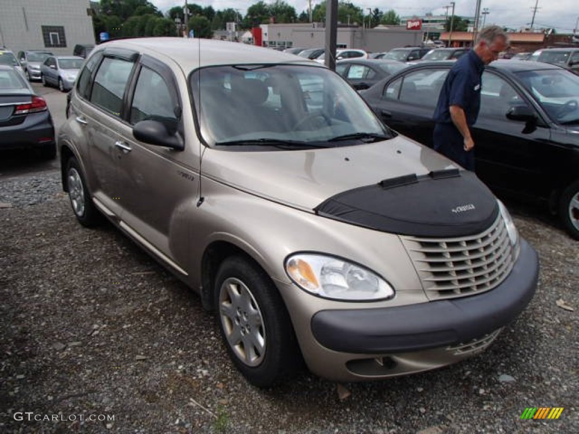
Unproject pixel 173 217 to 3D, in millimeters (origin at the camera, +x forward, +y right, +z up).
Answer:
(3053, -730, -2)

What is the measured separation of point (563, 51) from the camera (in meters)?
17.7

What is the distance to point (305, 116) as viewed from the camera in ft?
10.7

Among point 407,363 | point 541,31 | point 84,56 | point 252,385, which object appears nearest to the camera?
point 407,363

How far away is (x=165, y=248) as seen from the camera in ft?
10.6

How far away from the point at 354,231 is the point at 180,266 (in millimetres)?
1322

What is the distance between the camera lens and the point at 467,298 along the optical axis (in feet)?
7.51

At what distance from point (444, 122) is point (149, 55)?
259cm

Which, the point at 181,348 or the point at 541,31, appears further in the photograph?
the point at 541,31

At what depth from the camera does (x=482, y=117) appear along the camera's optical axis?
17.1 ft

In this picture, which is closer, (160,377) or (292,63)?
(160,377)

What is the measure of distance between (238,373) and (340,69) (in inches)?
384

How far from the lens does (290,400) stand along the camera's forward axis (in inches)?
101

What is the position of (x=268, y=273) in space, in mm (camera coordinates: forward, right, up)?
(2273, -100, -267)

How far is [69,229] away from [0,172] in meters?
3.27

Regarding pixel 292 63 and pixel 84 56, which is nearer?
pixel 292 63

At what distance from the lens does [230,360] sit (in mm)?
2855

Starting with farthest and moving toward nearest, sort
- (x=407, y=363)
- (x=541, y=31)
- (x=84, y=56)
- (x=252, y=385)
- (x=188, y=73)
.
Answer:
(x=541, y=31) → (x=84, y=56) → (x=188, y=73) → (x=252, y=385) → (x=407, y=363)

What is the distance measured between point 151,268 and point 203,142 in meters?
1.55

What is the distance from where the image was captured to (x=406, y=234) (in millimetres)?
2270

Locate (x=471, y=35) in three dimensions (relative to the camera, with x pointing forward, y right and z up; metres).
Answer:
(72.81, 27.38, 27.29)

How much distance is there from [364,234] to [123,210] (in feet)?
7.43

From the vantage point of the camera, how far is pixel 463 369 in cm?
280
